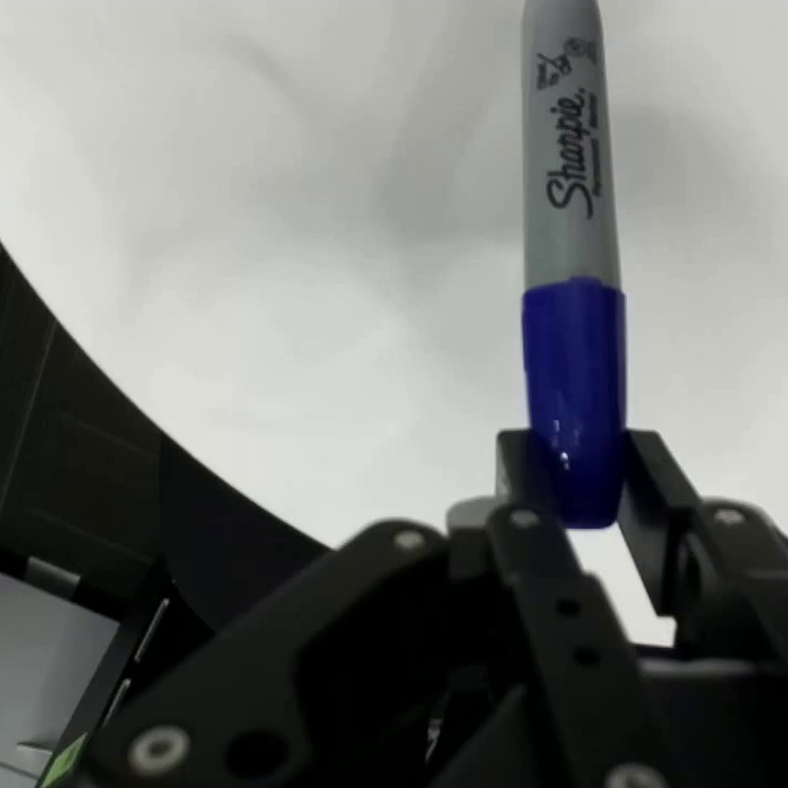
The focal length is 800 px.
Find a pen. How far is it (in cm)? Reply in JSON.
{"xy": [572, 236], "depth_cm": 17.2}
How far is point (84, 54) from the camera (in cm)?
27.4
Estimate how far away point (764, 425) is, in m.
0.325
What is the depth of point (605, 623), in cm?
9.5
